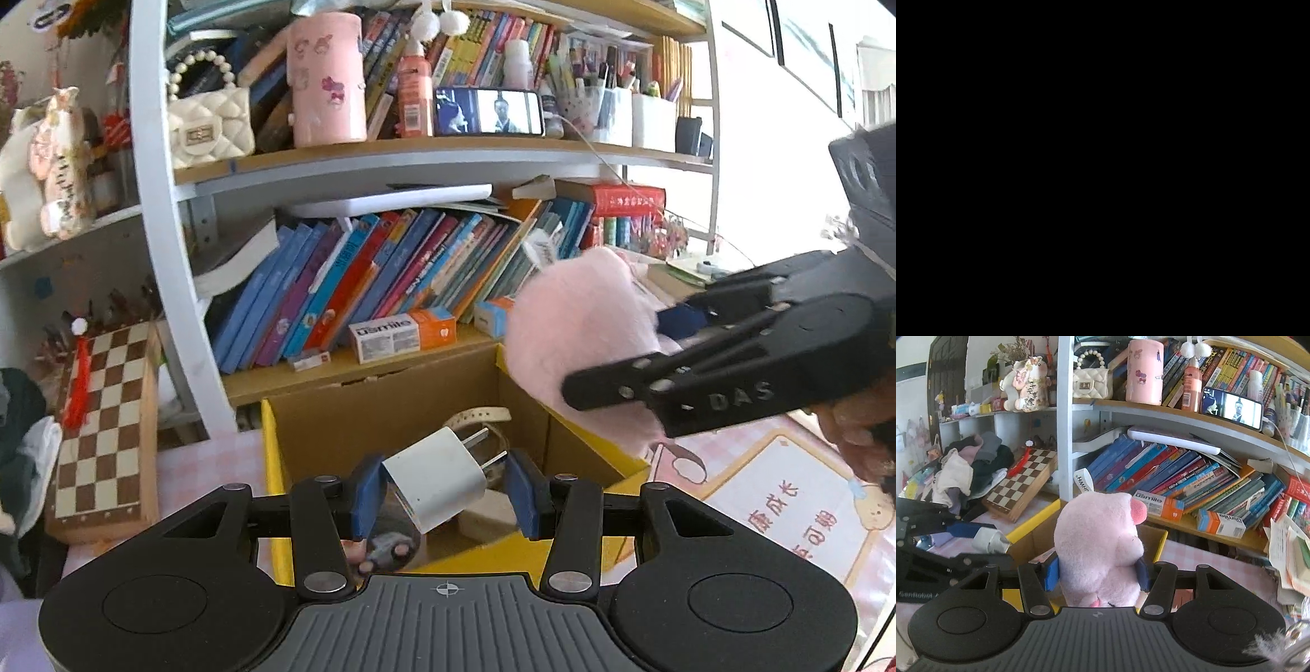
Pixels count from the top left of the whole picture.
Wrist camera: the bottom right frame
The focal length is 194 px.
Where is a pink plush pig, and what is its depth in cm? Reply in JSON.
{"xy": [1100, 543], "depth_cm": 11.3}
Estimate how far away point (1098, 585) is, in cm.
11.0
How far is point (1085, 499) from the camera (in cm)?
12.8
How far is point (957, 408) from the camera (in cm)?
82.8
